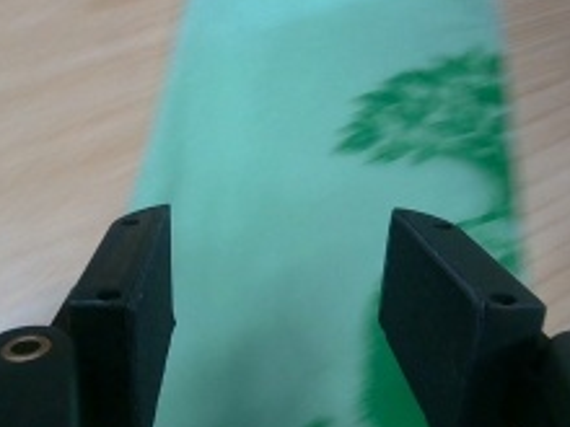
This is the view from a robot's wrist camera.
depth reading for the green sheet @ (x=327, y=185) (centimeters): 16
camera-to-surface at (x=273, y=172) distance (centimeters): 16
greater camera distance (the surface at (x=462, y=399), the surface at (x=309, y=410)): surface at (x=309, y=410)
